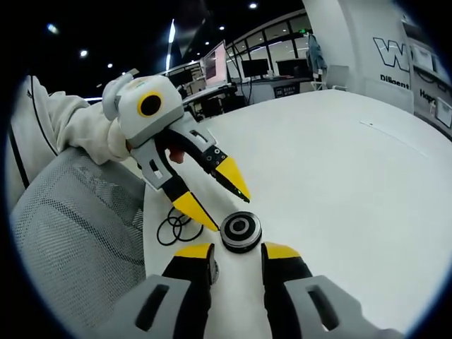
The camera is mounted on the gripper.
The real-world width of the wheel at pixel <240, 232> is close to 1.6 inches.
